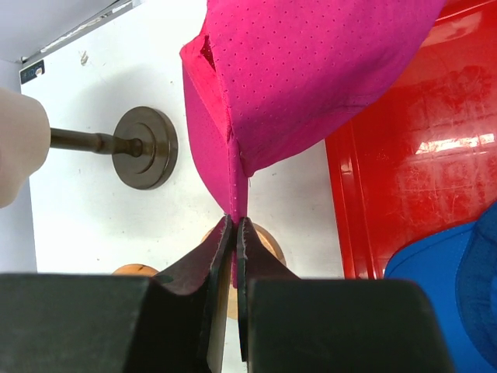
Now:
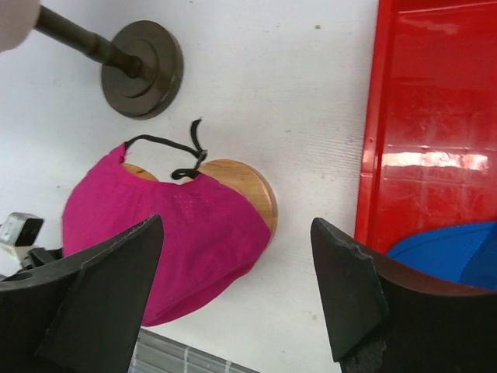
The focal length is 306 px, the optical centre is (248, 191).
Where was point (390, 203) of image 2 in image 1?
[377, 221]
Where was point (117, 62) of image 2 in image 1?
[121, 148]
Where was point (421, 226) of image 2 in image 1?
[411, 237]
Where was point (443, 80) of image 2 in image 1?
[396, 101]
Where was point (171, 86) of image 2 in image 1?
[169, 155]
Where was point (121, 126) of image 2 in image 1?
[138, 197]
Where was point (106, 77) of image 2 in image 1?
[116, 162]
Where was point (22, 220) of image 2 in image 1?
hidden
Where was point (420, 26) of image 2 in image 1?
hidden
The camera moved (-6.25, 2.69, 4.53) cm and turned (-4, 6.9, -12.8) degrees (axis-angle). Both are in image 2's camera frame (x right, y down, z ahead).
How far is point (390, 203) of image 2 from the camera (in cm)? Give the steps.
Same point in image 1: (377, 221)
Lens distortion: small
Without the rotation = (377, 221) rotated by (4, -6.9, 12.8) degrees = (328, 221)
Shift in x = 328 - 390 = -62 px
Pixels from centre = 328 - 248 = 80 px
Depth = (focal length · move right - pixels from centre · move ahead) / shift = (306 · (-6.25) - 80 · 4.53) / (-62) = (-1912.5 - 362.4) / (-62) = -2274.9 / (-62) = 36.7 cm
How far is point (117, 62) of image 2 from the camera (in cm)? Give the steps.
Same point in image 1: (121, 148)
Lens distortion: small
Without the rotation = (121, 148) rotated by (4, -6.9, 12.8) degrees = (90, 89)
Shift in x = 90 - 117 = -27 px
Pixels from centre = 90 - 248 = -158 px
Depth = (focal length · move right - pixels from centre · move ahead) / shift = (306 · (-6.25) - (-158) · 4.53) / (-27) = (-1912.5 - (-715.74)) / (-27) = -1196.76 / (-27) = 44.3 cm
